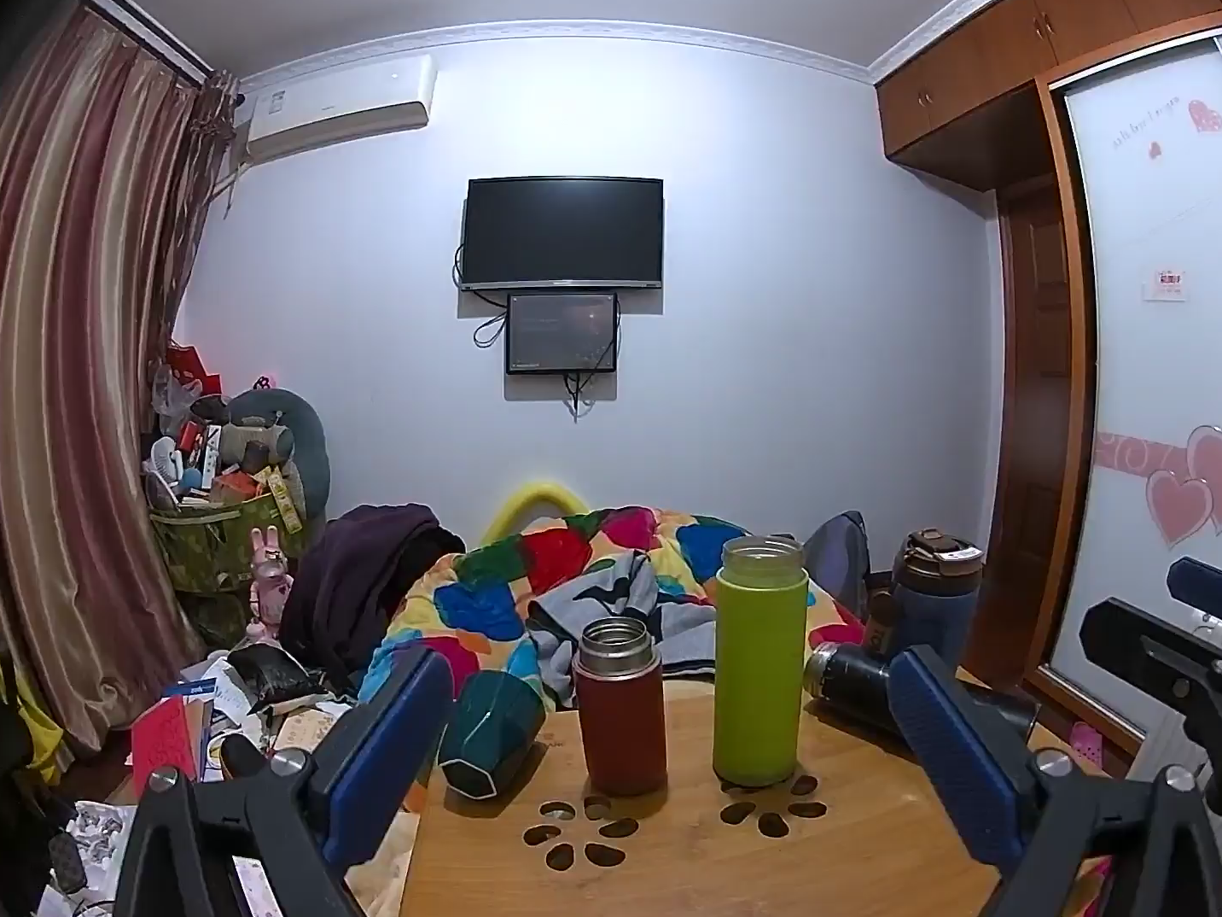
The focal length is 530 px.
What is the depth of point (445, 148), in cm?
158.7
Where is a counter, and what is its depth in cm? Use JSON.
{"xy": [698, 915], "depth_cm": 23.3}
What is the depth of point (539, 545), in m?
1.001
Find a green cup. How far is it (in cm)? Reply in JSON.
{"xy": [759, 663], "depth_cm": 32.9}
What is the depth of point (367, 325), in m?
1.685
